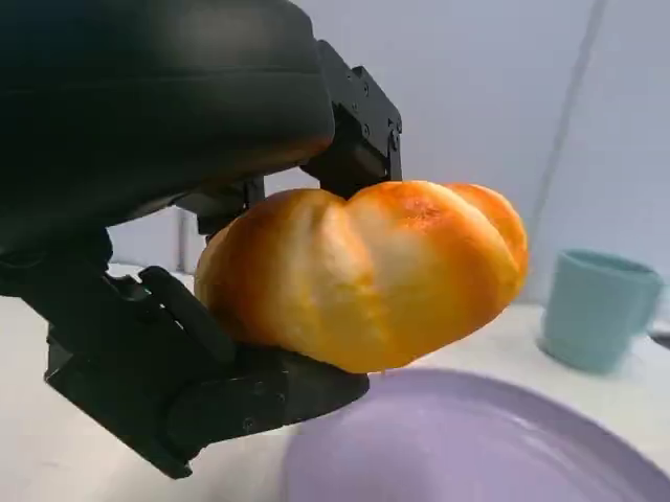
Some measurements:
the plate seen at x=471, y=451 to the mug seen at x=597, y=307 dist: 18.6 centimeters
lens-to-plate seen at x=471, y=451 distance: 24.8 centimeters
distance camera to the mug seen at x=597, y=307: 34.7 centimeters
est. distance pixel x=452, y=472 to pixel x=494, y=30: 39.0 centimeters
